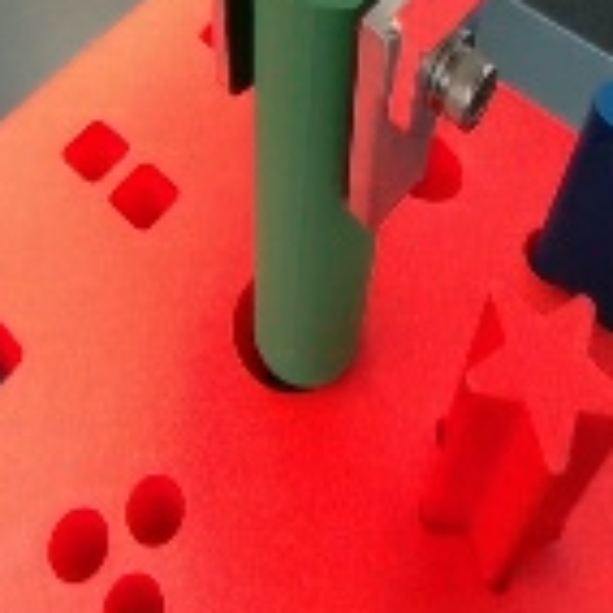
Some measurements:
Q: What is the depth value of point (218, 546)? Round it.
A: Depth: 17 cm.
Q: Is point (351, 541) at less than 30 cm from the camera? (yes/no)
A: yes
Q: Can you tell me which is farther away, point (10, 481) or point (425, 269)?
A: Point (425, 269) sits farther back.
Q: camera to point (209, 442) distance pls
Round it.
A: Maybe 19 cm.
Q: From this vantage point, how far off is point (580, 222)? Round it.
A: It's roughly 20 cm from the lens.
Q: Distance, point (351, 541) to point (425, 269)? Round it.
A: I'd say 7 cm.
